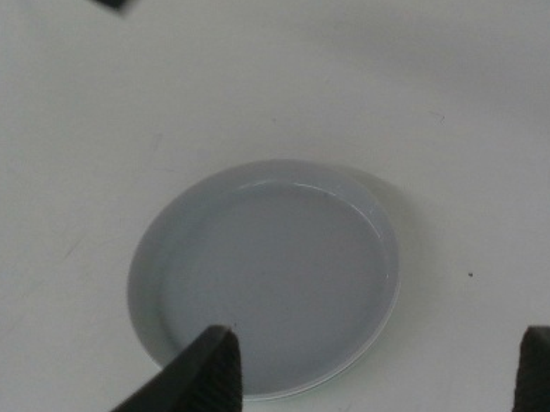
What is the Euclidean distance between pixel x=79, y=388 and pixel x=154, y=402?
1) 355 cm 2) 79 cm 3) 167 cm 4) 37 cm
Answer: 4)
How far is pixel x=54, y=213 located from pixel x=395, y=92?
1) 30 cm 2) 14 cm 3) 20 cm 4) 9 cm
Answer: 1)
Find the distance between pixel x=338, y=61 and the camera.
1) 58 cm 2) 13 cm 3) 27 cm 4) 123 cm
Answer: 1)
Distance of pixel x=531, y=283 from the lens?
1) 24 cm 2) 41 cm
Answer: 2)
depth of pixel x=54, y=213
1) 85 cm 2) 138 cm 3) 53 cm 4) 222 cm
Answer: 3)
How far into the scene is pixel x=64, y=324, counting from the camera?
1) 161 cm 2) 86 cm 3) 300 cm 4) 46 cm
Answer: 4)
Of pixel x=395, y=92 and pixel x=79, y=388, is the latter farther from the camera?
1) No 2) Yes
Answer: 1)
